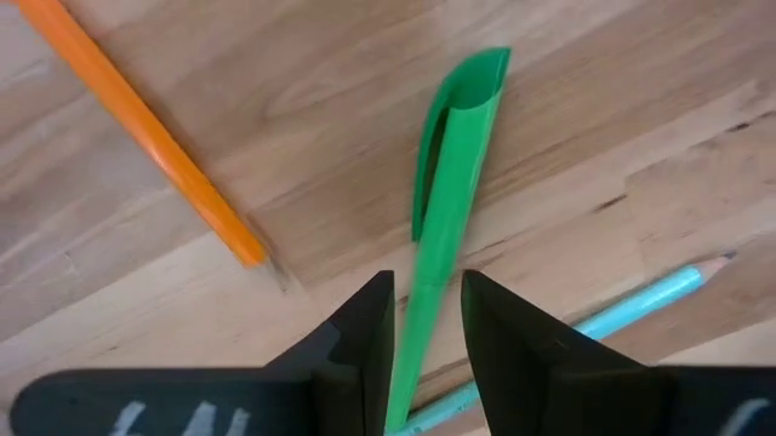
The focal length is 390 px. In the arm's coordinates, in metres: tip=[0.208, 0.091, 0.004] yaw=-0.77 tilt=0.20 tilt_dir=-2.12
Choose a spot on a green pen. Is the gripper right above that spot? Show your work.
Green pen: at (455, 171)
Going straight down, the gripper lands at: (429, 260)
Offset right in the picture ≈ 0.006 m
Offset up in the picture ≈ 0.030 m
Picture right, in the arm's axes = (cos(yaw), sin(yaw)) = (cos(-0.77), sin(-0.77)) = (0.718, -0.696)
Picture up, in the arm's axes = (-sin(yaw), cos(yaw)) = (0.696, 0.718)
Move = offset right × picture right + offset up × picture up = 0.006 × (0.718, -0.696) + 0.030 × (0.696, 0.718) = (0.025, 0.017) m
Target = tip + move = (0.208, 0.091) + (0.025, 0.017) = (0.233, 0.108) m
Length of the move = √(0.025² + 0.017²) = 0.030 m
Lined up (within 0.02 m)? 0.030 ≥ 0.02, so no
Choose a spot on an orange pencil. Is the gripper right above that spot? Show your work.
Orange pencil: at (147, 126)
Going straight down, the gripper lands at: (429, 260)
Offset right in the picture ≈ -0.071 m
Offset up in the picture ≈ 0.043 m
Picture right, in the arm's axes = (cos(yaw), sin(yaw)) = (cos(-0.77), sin(-0.77)) = (0.718, -0.696)
Picture up, in the arm's axes = (-sin(yaw), cos(yaw)) = (0.696, 0.718)
Move = offset right × picture right + offset up × picture up = -0.071 × (0.718, -0.696) + 0.043 × (0.696, 0.718) = (-0.021, 0.080) m
Target = tip + move = (0.208, 0.091) + (-0.021, 0.080) = (0.187, 0.171) m
Length of the move = √((-0.021)² + 0.080²) = 0.083 m
Lined up (within 0.02 m)? 0.083 ≥ 0.02, so no
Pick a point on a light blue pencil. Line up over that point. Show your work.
Light blue pencil: at (643, 304)
Going straight down, the gripper lands at: (429, 260)
Offset right in the picture ≈ 0.076 m
Offset up in the picture ≈ -0.024 m
Picture right, in the arm's axes = (cos(yaw), sin(yaw)) = (cos(-0.77), sin(-0.77)) = (0.718, -0.696)
Picture up, in the arm's axes = (-sin(yaw), cos(yaw)) = (0.696, 0.718)
Move = offset right × picture right + offset up × picture up = 0.076 × (0.718, -0.696) + (-0.024) × (0.696, 0.718) = (0.038, -0.070) m
Target = tip + move = (0.208, 0.091) + (0.038, -0.070) = (0.246, 0.021) m
Length of the move = √(0.038² + (-0.070)²) = 0.080 m
Already lined up (within 0.02 m)? 0.080 ≥ 0.02, so no
